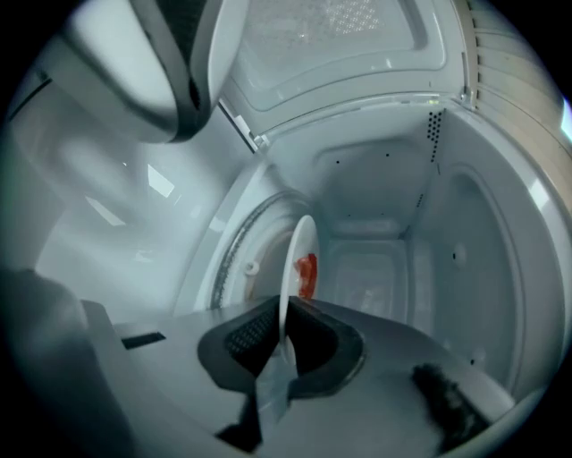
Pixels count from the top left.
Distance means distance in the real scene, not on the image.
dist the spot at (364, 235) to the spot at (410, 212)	10.7 cm
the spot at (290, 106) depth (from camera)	10.9 cm
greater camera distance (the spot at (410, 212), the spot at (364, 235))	the spot at (364, 235)
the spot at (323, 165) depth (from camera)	16.0 cm
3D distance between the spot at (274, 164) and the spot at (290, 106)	6.3 cm
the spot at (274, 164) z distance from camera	13.9 cm
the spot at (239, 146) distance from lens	15.2 cm
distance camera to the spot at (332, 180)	17.8 cm
